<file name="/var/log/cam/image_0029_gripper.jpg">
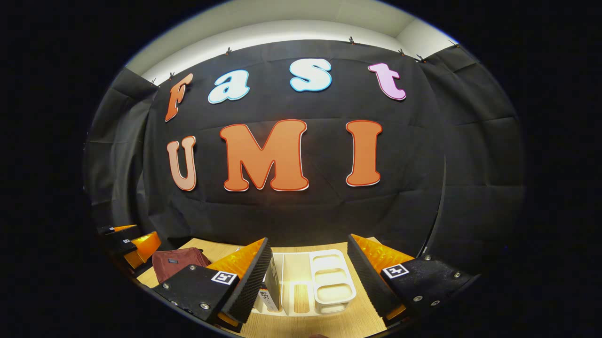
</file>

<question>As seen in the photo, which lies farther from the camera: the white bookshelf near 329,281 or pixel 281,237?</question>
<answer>pixel 281,237</answer>
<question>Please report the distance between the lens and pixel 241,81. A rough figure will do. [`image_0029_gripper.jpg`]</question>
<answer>52 cm</answer>
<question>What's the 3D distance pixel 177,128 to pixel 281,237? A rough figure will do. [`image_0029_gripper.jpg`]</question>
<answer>81 cm</answer>
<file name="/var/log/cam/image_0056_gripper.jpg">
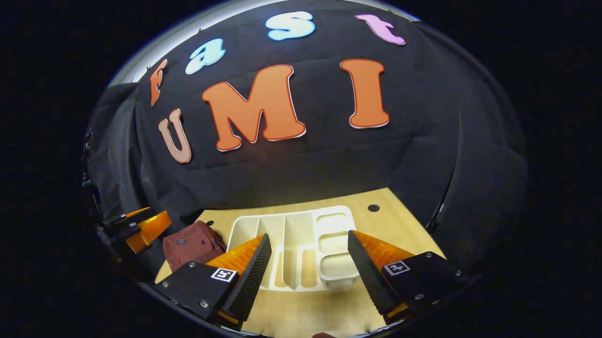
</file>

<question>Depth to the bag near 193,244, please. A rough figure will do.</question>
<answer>39 cm</answer>
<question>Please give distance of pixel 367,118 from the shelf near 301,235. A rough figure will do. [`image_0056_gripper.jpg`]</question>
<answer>49 cm</answer>
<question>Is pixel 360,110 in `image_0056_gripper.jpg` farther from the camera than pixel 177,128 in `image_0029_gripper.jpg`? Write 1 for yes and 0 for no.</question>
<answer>0</answer>
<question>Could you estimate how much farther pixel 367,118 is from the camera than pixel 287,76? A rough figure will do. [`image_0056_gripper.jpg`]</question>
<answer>7 cm</answer>
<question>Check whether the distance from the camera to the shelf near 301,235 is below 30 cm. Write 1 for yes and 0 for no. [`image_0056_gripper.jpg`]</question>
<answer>0</answer>
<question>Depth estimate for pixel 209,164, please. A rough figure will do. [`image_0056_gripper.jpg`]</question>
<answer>58 cm</answer>
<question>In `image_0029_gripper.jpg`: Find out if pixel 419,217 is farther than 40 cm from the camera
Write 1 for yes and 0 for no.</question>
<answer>1</answer>
